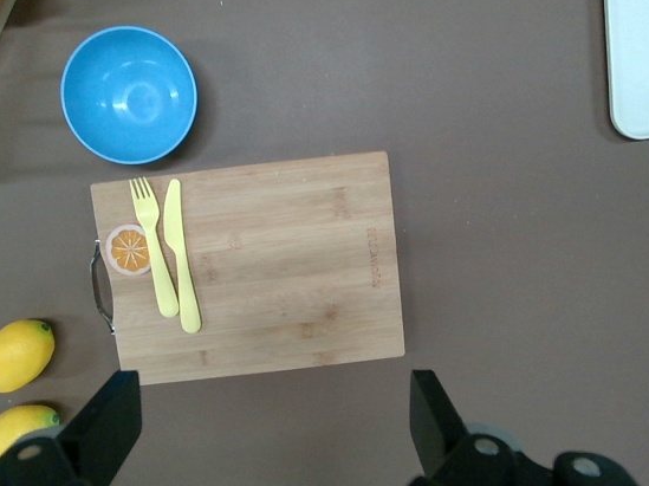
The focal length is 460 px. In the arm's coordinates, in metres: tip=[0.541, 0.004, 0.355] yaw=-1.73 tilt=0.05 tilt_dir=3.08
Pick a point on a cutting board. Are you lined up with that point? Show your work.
Cutting board: at (292, 238)
Going straight down, the gripper lands at: (294, 220)
Error right in the image ≈ -0.003 m
Error up in the image ≈ -0.021 m
Image right, in the arm's axes = (cos(yaw), sin(yaw)) = (cos(-1.73), sin(-1.73)) = (-0.159, -0.987)
Image up, in the arm's axes = (-sin(yaw), cos(yaw)) = (0.987, -0.159)
Move = error right × image right + error up × image up = -0.003 × (-0.159, -0.987) + (-0.021) × (0.987, -0.159) = (-0.020, 0.006) m
New position = tip + move = (0.541, 0.004) + (-0.020, 0.006) = (0.521, 0.010) m
Length of the move = √((-0.020)² + 0.006²) = 0.021 m
Lined up (within 0.02 m)? 0.021 ≥ 0.02, so no
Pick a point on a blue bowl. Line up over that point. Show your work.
Blue bowl: at (129, 86)
Going straight down, the gripper lands at: (294, 220)
Error right in the image ≈ -0.173 m
Error up in the image ≈ 0.146 m
Image right, in the arm's axes = (cos(yaw), sin(yaw)) = (cos(-1.73), sin(-1.73)) = (-0.159, -0.987)
Image up, in the arm's axes = (-sin(yaw), cos(yaw)) = (0.987, -0.159)
Move = error right × image right + error up × image up = -0.173 × (-0.159, -0.987) + 0.146 × (0.987, -0.159) = (0.172, 0.148) m
New position = tip + move = (0.541, 0.004) + (0.172, 0.148) = (0.713, 0.152) m
Length of the move = √(0.172² + 0.148²) = 0.227 m
Lined up before the move (within 0.02 m)? 0.227 ≥ 0.02, so no
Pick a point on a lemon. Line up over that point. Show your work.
Lemon: at (15, 352)
Going straight down, the gripper lands at: (294, 220)
Error right in the image ≈ -0.297 m
Error up in the image ≈ -0.130 m
Image right, in the arm's axes = (cos(yaw), sin(yaw)) = (cos(-1.73), sin(-1.73)) = (-0.159, -0.987)
Image up, in the arm's axes = (-sin(yaw), cos(yaw)) = (0.987, -0.159)
Move = error right × image right + error up × image up = -0.297 × (-0.159, -0.987) + (-0.130) × (0.987, -0.159) = (-0.081, 0.314) m
New position = tip + move = (0.541, 0.004) + (-0.081, 0.314) = (0.460, 0.318) m
Length of the move = √((-0.081)² + 0.314²) = 0.324 m
Lined up before the move (within 0.02 m)? 0.324 ≥ 0.02, so no
